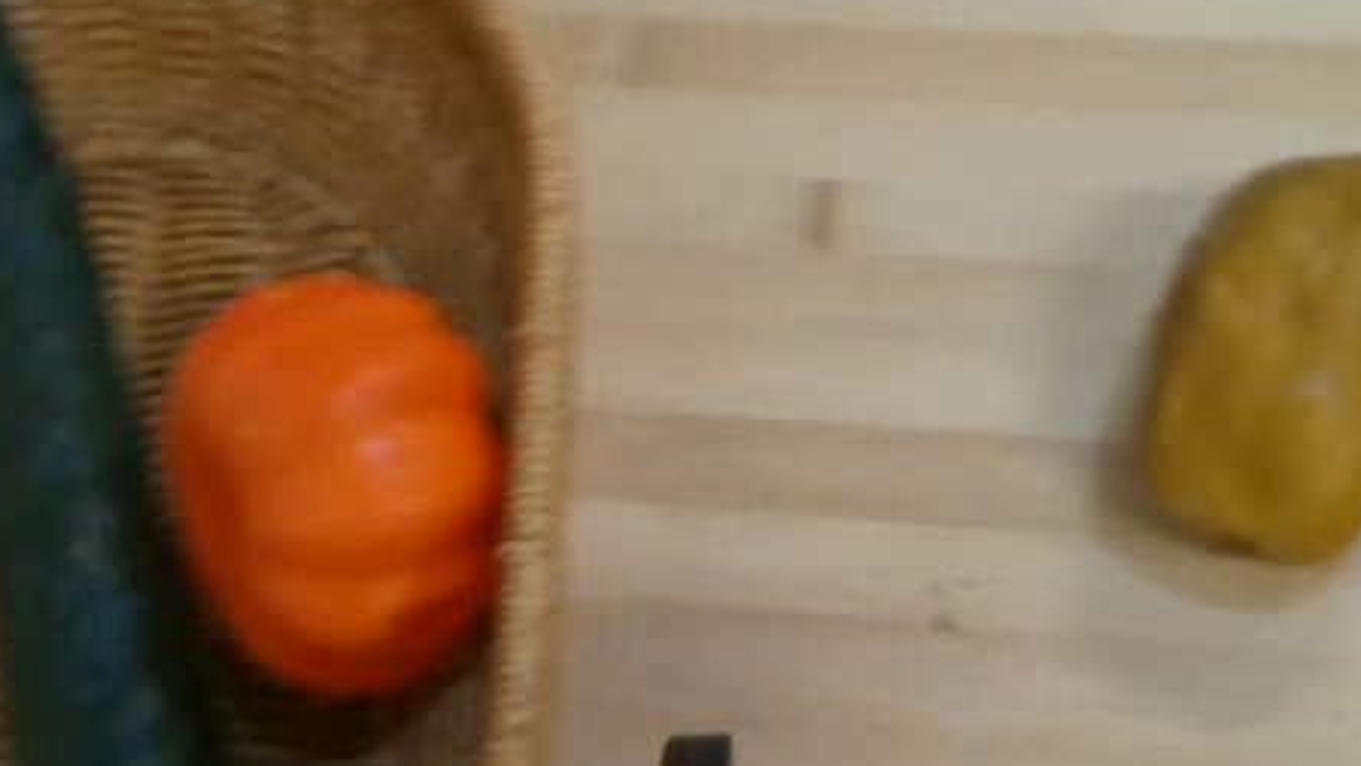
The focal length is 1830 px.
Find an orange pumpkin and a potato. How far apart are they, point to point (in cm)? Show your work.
Orange pumpkin: at (332, 478), depth ≈ 34.0 cm
Potato: at (1301, 357), depth ≈ 36.5 cm
Offset across the image ≈ 18.7 cm
Depth offset = 36.5 - 34.0 = 2.5 cm
Distance = √(offset across the image² + depth offset²) = √(18.7² + 2.5²) = 18.9 cm
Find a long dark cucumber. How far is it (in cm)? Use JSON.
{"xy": [50, 563], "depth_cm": 36.0}
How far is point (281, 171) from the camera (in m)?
0.466
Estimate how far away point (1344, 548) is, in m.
0.379
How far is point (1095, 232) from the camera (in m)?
0.448
